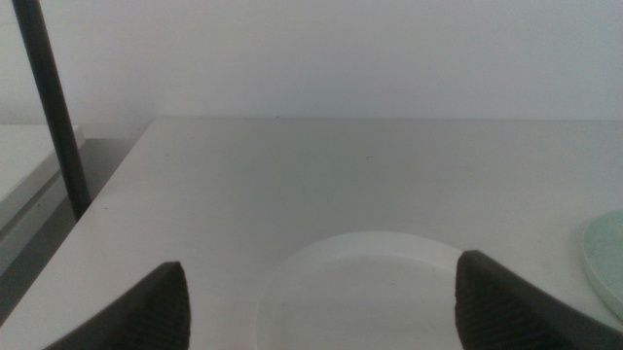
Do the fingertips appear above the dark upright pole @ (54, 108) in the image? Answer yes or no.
No
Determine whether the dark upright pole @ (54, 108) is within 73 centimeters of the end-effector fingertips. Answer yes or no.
Yes
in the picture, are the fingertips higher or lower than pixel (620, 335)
Higher
